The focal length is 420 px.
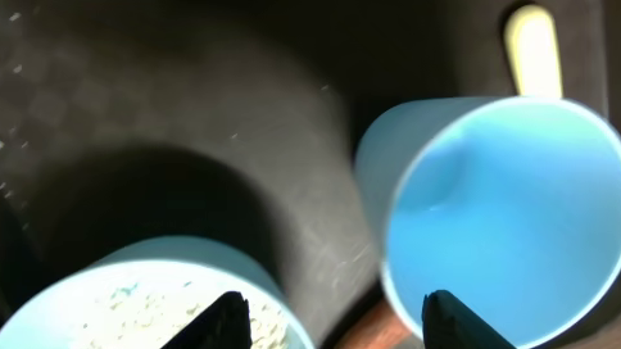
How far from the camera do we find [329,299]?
20.6cm

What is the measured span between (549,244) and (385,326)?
0.095 m

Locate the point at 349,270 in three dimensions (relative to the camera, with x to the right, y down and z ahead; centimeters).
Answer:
(1.9, 4.6, 20.3)

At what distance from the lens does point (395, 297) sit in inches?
4.17

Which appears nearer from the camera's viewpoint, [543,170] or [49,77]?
[543,170]

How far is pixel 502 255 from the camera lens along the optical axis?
5.89 inches

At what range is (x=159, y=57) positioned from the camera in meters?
0.168

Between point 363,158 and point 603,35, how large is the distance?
0.430 feet

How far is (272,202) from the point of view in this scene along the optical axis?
189 mm

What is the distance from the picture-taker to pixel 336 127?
183 mm

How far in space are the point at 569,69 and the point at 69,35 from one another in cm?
21.5

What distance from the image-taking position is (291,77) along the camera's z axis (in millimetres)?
175

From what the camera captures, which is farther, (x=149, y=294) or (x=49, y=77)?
(x=149, y=294)

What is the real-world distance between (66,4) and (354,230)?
5.89 inches

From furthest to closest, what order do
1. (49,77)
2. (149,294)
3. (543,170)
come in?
(149,294)
(49,77)
(543,170)

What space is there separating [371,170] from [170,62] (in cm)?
9.2

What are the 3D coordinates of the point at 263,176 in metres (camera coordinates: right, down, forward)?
(-0.020, 0.001, 0.186)

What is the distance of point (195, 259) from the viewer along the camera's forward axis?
15.2 cm

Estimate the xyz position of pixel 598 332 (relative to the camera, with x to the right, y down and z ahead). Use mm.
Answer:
(158, 87, 220)

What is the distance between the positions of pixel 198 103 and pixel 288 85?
1.49 inches

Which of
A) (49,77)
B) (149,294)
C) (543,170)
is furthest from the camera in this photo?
(149,294)

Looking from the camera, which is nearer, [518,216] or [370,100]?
[518,216]

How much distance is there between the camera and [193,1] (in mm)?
164
